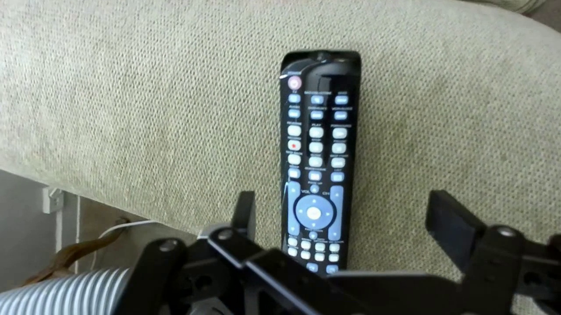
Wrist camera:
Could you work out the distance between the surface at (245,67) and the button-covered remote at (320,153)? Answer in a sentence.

The direct distance between the surface at (245,67) and the button-covered remote at (320,153) works out to 4 inches.

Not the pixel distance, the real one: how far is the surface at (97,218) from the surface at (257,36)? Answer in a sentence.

The Euclidean distance from the surface at (97,218) to the surface at (257,36) measures 45 inches.

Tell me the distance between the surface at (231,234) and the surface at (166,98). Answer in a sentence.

Taking depth into account, the surface at (231,234) and the surface at (166,98) are 7 inches apart.

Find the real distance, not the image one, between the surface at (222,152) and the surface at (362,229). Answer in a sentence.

The surface at (222,152) and the surface at (362,229) sit about 5 inches from each other.

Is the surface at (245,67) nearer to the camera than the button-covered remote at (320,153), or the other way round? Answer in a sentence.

In the comparison between the button-covered remote at (320,153) and the surface at (245,67), the closer to the camera is the button-covered remote at (320,153).

